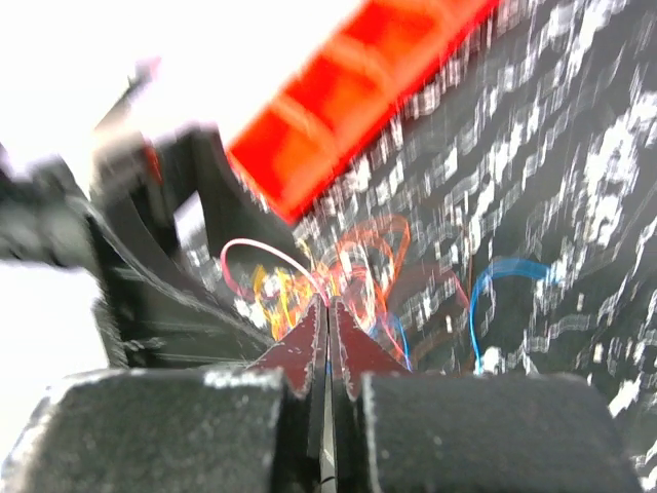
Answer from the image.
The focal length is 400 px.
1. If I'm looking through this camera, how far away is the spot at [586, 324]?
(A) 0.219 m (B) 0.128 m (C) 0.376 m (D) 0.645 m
(C) 0.376 m
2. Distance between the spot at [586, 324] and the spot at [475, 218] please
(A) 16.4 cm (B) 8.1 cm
(A) 16.4 cm
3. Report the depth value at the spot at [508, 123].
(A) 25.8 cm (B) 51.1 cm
(B) 51.1 cm
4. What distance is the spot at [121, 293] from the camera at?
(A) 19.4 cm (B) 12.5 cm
(A) 19.4 cm
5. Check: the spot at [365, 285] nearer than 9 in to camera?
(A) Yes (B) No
(B) No
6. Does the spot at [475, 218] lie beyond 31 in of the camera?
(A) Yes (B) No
(B) No
